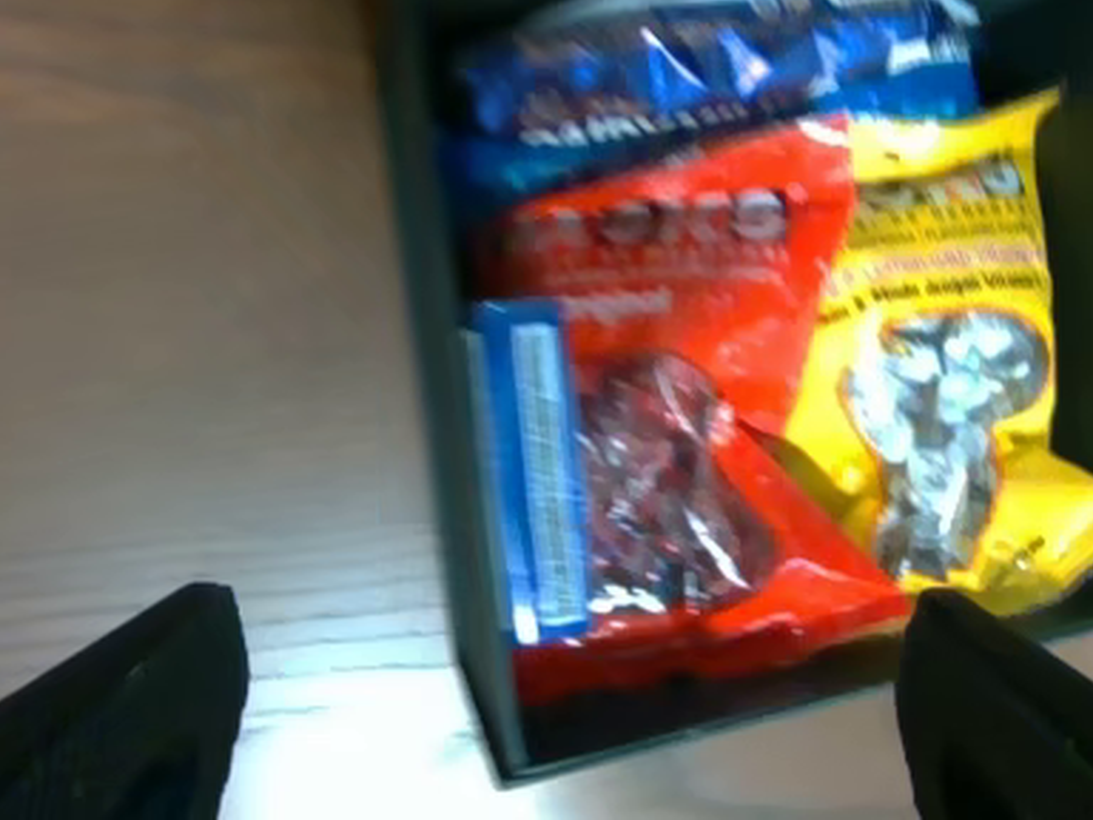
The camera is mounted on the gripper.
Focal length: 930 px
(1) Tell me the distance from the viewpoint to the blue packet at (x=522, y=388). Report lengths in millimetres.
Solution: about 204 mm
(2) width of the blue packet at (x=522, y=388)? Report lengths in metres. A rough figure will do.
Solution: about 0.02 m
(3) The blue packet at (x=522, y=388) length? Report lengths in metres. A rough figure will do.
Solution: about 0.08 m
